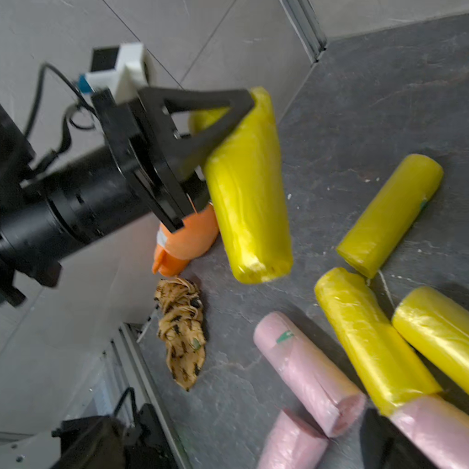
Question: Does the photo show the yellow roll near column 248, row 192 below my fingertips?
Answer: No.

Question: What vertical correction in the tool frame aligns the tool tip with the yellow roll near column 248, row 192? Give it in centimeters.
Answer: Move 3.2 cm up.

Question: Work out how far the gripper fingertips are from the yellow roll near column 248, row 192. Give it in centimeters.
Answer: That's about 13.4 cm.

